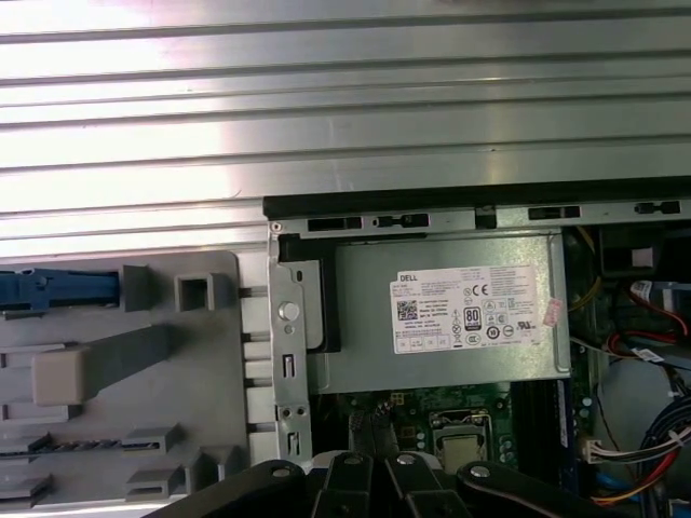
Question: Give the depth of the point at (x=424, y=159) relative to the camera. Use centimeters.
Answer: Around 38.5 cm.

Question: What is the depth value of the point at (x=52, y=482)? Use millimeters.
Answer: Around 361 mm.

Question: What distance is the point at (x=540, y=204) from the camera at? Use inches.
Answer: Around 8.5 in.

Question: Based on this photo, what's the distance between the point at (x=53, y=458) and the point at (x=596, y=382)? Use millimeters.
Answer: Around 474 mm.

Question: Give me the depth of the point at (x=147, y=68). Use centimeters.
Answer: Around 38.1 cm.

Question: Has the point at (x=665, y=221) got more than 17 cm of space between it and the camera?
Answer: Yes.

